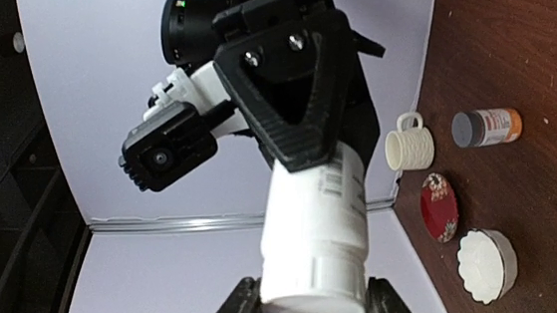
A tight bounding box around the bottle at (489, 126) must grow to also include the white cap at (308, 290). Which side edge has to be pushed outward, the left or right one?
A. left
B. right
A

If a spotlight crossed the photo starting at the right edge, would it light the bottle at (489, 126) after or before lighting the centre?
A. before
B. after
A

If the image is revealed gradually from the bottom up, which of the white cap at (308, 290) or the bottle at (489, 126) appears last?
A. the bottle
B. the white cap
A

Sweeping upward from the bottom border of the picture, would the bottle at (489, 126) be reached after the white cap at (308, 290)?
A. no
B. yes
B

